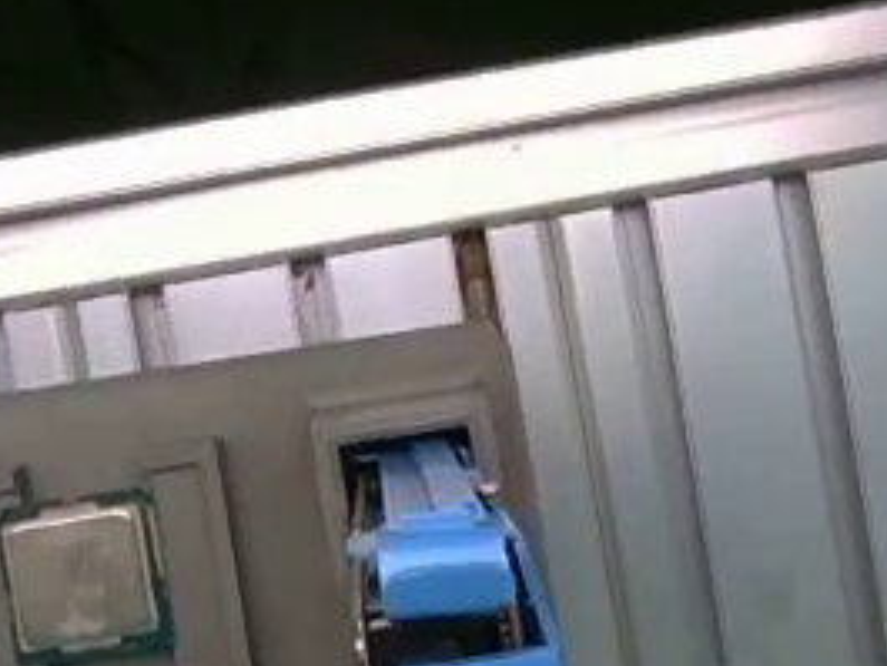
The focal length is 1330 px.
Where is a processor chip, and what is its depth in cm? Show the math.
Pixel: (78, 563)
Endpoints: (71, 502), (93, 654)
Size in pixels = sqrt((93 - 71)^2 + (654 - 502)^2) = 154 px
Real size: about 3.6 cm
Depth = focal length * real size / size in pixels = 1330 * 3.6 / 154 = 31.1 cm
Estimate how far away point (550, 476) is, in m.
0.323
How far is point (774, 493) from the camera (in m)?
0.323
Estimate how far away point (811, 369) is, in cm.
32.4
